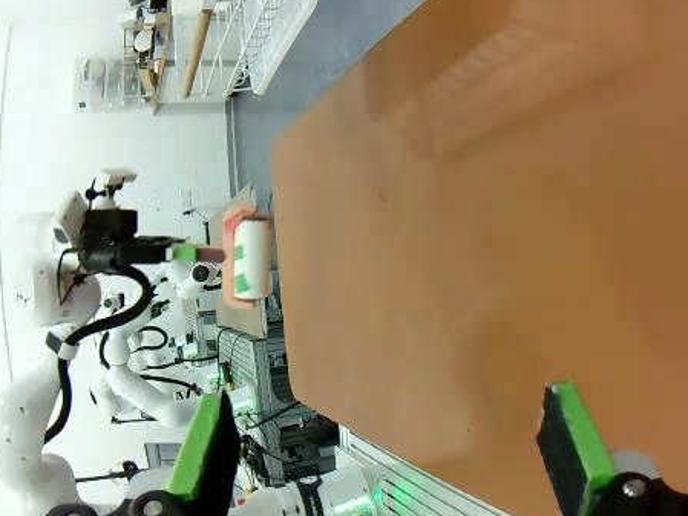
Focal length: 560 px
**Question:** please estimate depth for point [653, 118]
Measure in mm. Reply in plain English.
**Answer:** In camera coordinates, point [653, 118] has a depth of 356 mm.

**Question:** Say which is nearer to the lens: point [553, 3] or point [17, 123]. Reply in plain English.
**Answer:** In this photo, of point [553, 3] and point [17, 123], the one closer to the camera is point [553, 3].

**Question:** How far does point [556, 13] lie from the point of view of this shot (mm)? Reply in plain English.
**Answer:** From where the picture was taken, point [556, 13] is about 438 mm away.

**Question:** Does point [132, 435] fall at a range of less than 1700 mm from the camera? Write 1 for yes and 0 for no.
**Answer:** 0

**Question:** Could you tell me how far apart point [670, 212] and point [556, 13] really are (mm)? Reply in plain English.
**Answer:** The distance from point [670, 212] to point [556, 13] is 213 mm.

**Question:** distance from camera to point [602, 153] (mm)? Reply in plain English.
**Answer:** The distance between the lens and point [602, 153] is 409 mm.

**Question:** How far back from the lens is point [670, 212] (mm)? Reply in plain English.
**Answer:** The distance between the lens and point [670, 212] is 350 mm.

